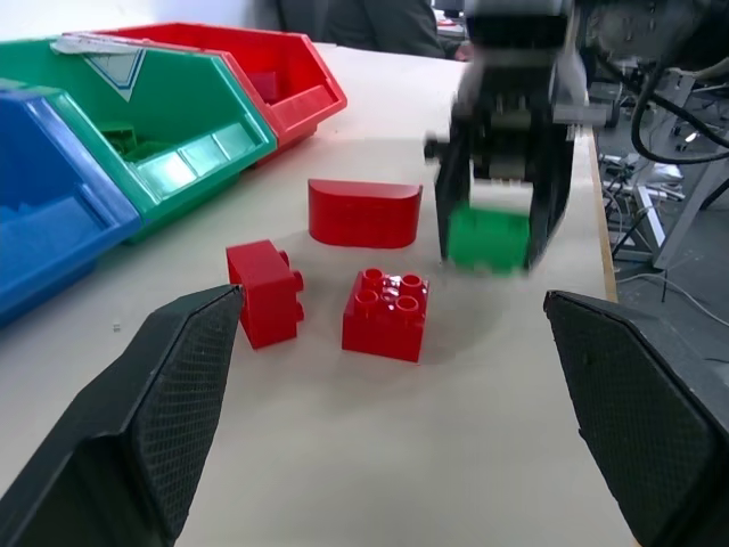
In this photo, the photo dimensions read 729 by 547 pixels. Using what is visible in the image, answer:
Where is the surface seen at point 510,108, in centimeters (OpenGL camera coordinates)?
(6.7, 7.5, -20.2)

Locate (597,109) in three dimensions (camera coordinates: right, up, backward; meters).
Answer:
(0.104, 0.073, -0.197)

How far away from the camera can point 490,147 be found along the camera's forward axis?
8.50 inches

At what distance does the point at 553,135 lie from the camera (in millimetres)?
202

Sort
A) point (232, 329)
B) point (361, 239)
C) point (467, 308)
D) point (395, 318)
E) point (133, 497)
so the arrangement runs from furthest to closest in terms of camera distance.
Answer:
point (361, 239), point (467, 308), point (395, 318), point (232, 329), point (133, 497)

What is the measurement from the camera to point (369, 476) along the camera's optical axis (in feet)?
0.451

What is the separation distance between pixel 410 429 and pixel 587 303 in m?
0.087

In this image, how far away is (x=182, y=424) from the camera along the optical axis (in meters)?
0.069

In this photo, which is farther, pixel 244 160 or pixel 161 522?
pixel 244 160

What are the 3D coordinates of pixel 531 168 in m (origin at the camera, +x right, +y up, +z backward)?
(0.080, 0.051, -0.213)

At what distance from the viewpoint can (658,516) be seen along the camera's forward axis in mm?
64

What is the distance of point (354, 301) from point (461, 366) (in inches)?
1.97

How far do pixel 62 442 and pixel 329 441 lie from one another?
0.337ft

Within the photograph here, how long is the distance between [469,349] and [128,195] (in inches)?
6.62

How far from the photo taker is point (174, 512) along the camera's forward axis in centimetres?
6.7

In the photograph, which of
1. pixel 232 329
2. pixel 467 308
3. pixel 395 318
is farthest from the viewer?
pixel 467 308

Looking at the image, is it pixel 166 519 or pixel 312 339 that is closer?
pixel 166 519

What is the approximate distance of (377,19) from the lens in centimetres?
99.2

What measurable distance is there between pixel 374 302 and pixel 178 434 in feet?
0.371

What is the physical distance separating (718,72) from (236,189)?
0.968ft

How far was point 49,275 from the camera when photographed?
16.9 cm

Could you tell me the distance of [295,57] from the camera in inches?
15.28
